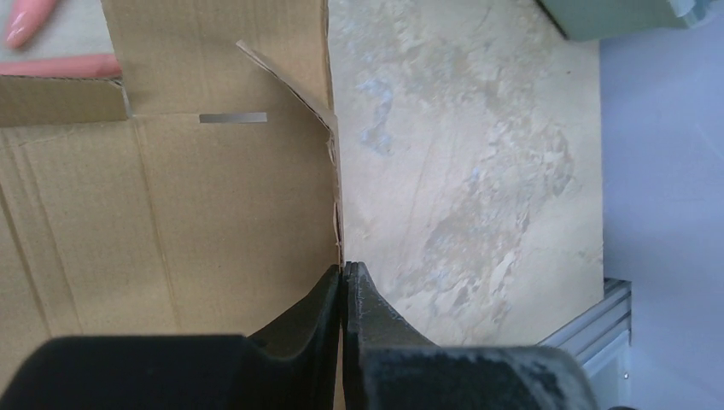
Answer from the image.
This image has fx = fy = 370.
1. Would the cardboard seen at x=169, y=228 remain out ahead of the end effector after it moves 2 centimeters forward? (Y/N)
Y
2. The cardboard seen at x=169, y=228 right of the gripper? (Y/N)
N
